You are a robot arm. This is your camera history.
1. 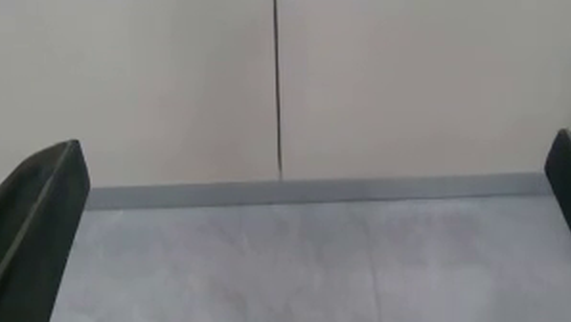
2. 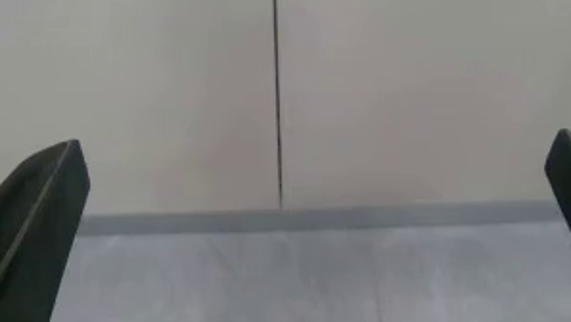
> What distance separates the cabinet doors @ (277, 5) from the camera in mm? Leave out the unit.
566
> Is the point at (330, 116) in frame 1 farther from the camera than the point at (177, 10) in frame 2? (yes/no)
Yes.
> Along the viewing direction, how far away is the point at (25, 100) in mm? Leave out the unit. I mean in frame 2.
631
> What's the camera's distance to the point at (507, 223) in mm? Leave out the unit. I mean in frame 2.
943
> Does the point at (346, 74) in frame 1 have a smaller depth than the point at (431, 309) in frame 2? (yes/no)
Yes.
